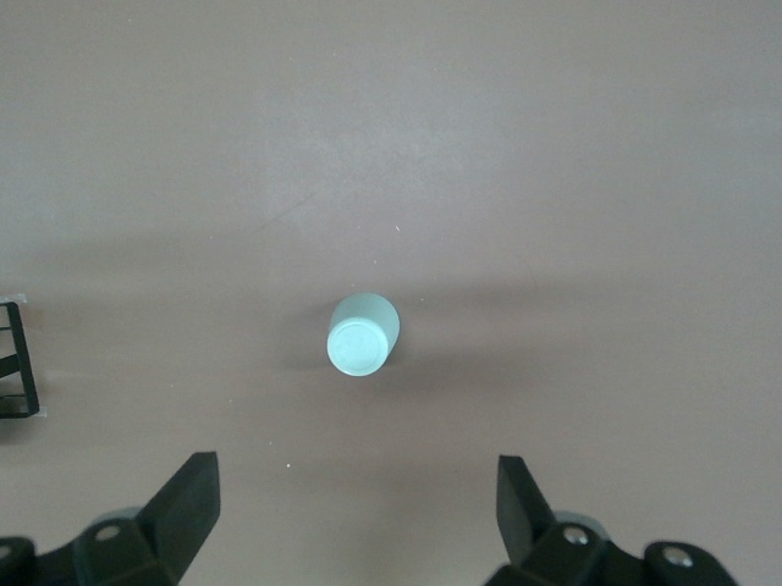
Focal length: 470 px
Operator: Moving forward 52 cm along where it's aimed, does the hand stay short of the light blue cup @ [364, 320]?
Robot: nope
